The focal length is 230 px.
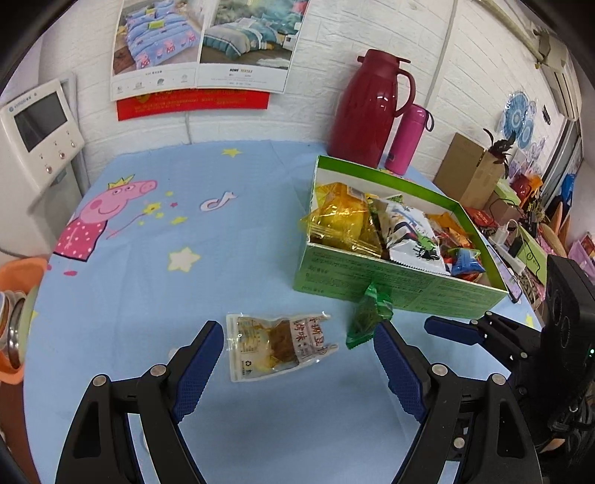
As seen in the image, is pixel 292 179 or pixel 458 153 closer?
pixel 292 179

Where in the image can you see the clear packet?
[276, 344]

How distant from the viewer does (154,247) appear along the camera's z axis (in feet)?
0.804

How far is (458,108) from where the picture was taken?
527 mm

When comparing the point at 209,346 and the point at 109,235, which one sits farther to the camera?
the point at 109,235

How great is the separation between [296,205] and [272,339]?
0.221m

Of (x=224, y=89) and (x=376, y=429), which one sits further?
(x=224, y=89)

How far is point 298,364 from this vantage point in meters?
0.183

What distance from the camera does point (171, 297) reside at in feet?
0.682

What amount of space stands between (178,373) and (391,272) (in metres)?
0.189

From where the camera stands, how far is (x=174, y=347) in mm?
176

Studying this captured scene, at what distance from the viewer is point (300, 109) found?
47.7 centimetres

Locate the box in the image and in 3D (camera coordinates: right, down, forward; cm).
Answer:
(401,285), at (10.4, 2.4, 21.4)

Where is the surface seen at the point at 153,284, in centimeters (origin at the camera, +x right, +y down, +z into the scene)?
(-15.8, 2.5, 21.2)

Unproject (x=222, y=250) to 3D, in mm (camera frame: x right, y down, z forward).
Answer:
(-90, -13, 261)

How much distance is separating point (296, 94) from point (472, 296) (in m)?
0.542

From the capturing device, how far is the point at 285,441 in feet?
0.468

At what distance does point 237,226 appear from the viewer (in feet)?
0.961

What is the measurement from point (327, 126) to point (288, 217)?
373 millimetres
